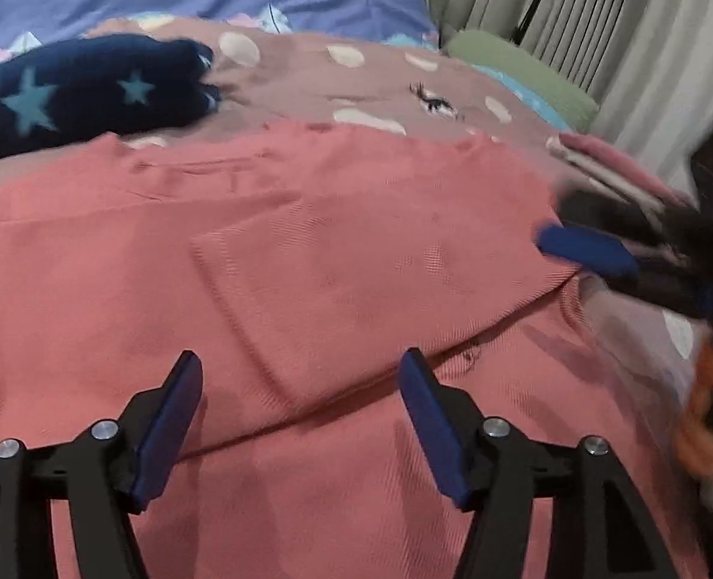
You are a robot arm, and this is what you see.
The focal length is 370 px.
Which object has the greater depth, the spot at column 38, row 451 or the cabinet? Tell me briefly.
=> I don't see any cabinet in this image.
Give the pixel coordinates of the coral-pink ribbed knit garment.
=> column 200, row 292
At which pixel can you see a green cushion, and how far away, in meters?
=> column 518, row 65, 0.894 meters
